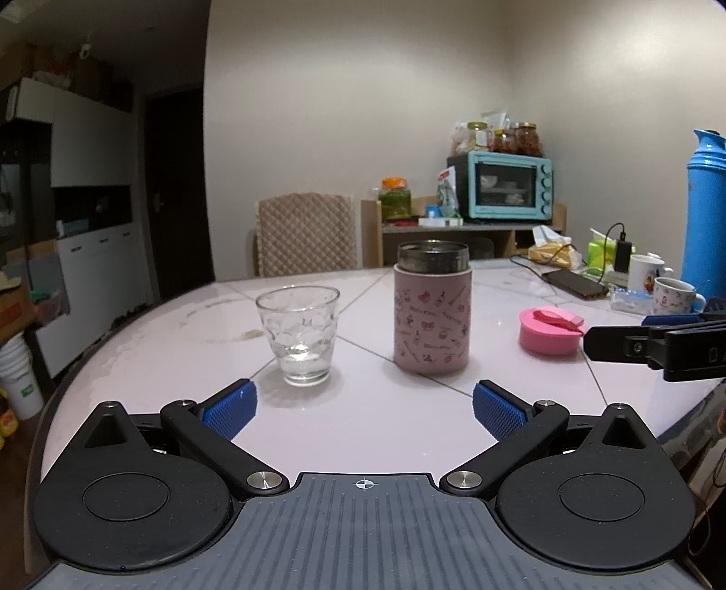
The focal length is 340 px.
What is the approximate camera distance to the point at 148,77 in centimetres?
208.5

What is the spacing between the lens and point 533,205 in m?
1.352

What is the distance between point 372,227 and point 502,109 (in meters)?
0.992

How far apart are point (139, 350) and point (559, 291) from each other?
2.455ft

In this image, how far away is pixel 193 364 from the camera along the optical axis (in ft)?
1.291

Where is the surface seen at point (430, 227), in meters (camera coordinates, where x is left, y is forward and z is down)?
(-0.252, 1.269, -0.271)

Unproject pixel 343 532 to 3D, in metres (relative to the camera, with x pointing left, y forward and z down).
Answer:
(0.004, 0.049, 0.041)

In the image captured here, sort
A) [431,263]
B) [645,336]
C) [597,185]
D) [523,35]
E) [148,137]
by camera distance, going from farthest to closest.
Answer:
[148,137] > [523,35] > [597,185] > [431,263] > [645,336]

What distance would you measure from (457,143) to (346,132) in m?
0.511

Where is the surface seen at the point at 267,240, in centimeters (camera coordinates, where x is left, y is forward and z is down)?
(39.7, 136.3, -23.9)

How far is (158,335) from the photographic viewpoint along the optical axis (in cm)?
48.5

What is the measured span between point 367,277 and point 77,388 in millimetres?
616

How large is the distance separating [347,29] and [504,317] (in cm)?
154.4

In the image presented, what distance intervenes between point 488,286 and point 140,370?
2.042 ft

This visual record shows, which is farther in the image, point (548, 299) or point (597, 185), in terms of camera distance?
point (597, 185)

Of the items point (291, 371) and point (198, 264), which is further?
point (198, 264)

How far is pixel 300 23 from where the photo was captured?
3.988ft

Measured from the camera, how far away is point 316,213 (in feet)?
4.565

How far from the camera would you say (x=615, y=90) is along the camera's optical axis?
0.819m

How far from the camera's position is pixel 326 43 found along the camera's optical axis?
126.9 cm

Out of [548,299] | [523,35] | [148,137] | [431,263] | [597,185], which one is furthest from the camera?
[148,137]

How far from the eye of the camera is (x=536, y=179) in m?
1.305

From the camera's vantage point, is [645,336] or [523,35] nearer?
[645,336]
